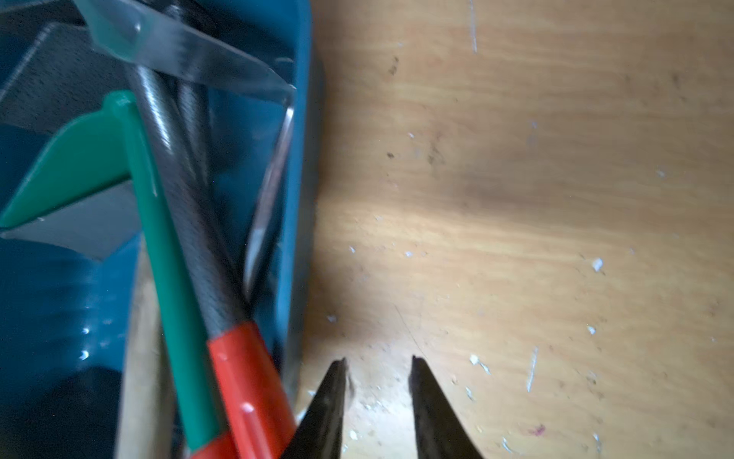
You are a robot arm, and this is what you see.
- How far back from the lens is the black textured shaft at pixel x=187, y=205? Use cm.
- 14 cm
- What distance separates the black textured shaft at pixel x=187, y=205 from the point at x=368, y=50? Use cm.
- 18 cm
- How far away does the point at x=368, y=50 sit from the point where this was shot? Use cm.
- 22 cm
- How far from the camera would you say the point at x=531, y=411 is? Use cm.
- 19 cm
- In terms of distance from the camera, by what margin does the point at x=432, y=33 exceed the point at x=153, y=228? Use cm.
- 7 cm
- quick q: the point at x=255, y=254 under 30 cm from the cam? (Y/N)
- Y
